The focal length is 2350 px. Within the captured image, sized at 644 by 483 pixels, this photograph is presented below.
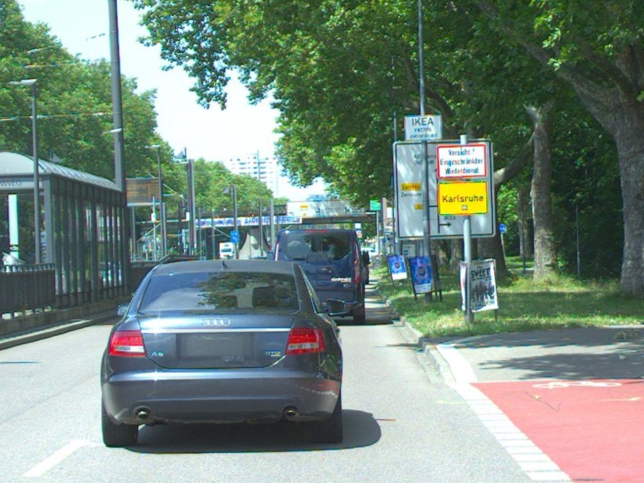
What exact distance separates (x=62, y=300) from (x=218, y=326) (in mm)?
30124

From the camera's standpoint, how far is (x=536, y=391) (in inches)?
958

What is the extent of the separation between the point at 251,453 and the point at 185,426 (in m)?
0.53

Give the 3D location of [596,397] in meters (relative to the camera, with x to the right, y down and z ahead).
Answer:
(2.73, 1.54, 23.28)

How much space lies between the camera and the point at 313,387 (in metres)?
16.9

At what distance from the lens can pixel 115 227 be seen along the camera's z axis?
188 feet

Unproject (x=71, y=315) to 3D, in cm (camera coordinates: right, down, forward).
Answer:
(-493, 145, 4662)

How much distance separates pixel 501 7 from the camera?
5078 cm

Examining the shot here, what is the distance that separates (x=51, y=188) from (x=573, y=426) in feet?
104

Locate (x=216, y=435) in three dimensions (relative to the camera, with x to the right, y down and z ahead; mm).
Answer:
(-855, 1561, 19101)

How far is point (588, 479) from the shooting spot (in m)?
15.2

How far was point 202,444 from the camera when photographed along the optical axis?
18308mm

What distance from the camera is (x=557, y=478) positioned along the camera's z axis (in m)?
15.2

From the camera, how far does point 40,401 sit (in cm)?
2376

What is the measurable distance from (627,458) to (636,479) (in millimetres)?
1532

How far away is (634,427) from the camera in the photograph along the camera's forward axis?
19393mm
